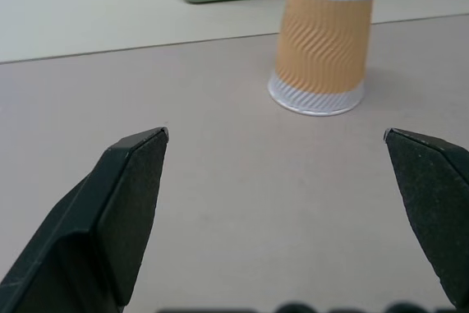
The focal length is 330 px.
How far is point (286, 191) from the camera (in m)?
0.177
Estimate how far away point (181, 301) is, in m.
0.130
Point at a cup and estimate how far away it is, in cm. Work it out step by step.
Pixel: (317, 78)
Endpoints: (279, 35), (368, 45)
Apparent span = √((368 − 279)² + (45 − 35)²) = 90 px
Real span ≈ 6.0 cm
Depth = focal length × real span / apparent span = 330 × 6.0 / 90 = 22.0 cm
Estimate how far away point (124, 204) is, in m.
0.069
